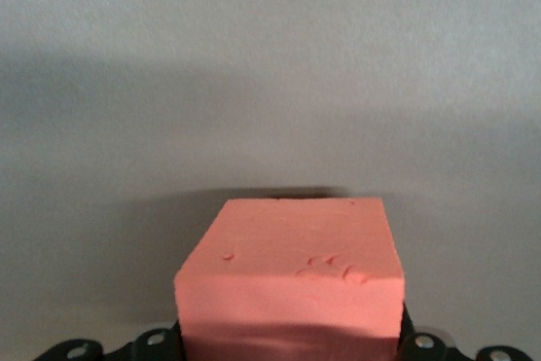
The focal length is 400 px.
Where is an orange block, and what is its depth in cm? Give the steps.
Location: (289, 287)
Edges: (177, 302), (402, 302)
Size in pixels = 402 - 177 = 225 px
Real size ~ 6.1 cm
Depth = focal length * real size / size in pixels = 400 * 6.1 / 225 = 10.8 cm
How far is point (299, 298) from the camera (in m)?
0.106
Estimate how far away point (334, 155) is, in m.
0.180
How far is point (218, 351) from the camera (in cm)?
11.1
